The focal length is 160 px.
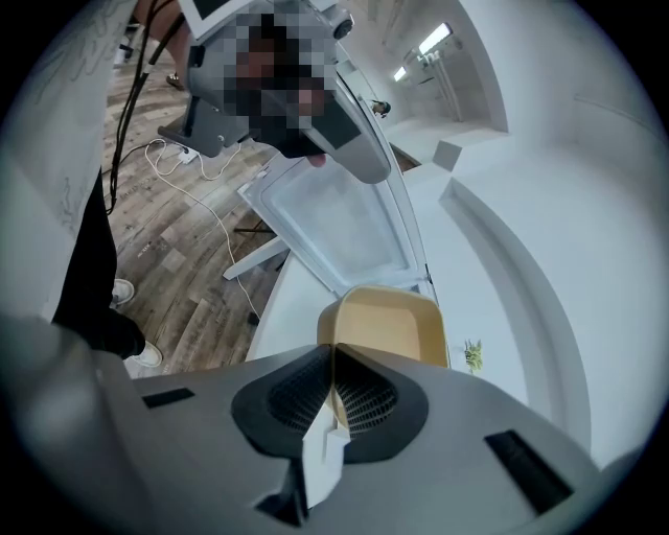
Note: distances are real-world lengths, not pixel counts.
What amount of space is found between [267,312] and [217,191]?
115.4cm

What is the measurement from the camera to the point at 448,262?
742mm

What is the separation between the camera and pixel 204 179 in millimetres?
849

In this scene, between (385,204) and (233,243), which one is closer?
(385,204)

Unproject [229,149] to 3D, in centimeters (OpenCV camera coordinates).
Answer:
(-89.6, -101.2, 105.5)

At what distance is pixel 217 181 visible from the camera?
93.9 cm

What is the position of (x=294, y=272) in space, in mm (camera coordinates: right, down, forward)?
(-80, 16, 333)

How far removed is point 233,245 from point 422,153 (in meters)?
2.194

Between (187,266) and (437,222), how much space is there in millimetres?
1584

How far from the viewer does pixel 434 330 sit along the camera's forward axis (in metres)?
0.174

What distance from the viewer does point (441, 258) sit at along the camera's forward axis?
78.4cm

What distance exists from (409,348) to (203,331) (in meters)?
0.954

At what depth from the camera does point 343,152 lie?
82mm

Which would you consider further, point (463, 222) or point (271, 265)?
point (271, 265)

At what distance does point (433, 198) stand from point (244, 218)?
1.479 meters

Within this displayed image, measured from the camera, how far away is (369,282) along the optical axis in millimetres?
374

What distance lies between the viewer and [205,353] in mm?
630

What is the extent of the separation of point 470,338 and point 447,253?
479 mm

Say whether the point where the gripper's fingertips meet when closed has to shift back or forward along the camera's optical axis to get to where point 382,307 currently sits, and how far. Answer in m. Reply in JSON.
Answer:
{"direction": "forward", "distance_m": 0.063}

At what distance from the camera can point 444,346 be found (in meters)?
0.158

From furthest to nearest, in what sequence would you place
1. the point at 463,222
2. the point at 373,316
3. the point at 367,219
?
the point at 463,222 > the point at 367,219 > the point at 373,316

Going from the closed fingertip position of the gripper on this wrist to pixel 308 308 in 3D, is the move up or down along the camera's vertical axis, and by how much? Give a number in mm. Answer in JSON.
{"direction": "down", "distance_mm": 44}

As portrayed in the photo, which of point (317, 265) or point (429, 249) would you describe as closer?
point (317, 265)

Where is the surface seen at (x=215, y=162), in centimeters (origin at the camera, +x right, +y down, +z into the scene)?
(-90.6, -80.5, 93.8)

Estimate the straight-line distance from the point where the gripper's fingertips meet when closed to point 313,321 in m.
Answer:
0.245

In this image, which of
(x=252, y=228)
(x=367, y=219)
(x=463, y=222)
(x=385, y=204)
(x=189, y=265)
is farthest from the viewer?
(x=252, y=228)

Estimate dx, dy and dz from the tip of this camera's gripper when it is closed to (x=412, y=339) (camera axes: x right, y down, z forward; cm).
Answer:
(11.2, 4.3, 7.4)
